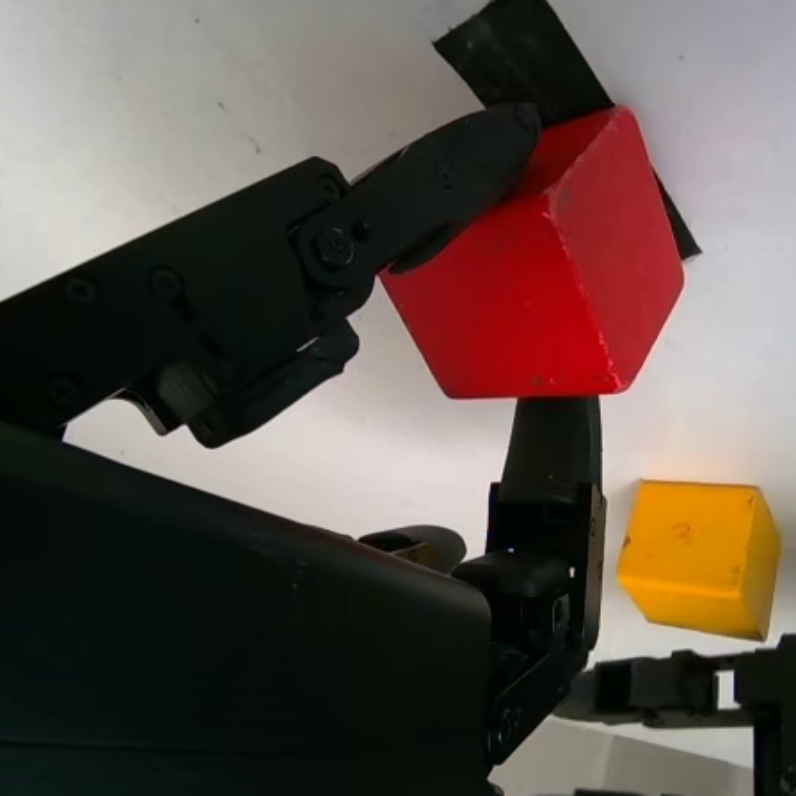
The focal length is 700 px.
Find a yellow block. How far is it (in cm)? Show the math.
Pixel: (697, 567)
Edges: (624, 541), (776, 567)
Size in the image = sqrt((776 - 624)^2 + (567 - 541)^2) = 154 px
Real size: about 6.3 cm
Depth = focal length * real size / size in the image = 700 * 6.3 / 154 = 28.6 cm
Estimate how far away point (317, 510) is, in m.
0.500
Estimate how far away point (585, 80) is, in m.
0.159
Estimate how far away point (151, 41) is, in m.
0.197
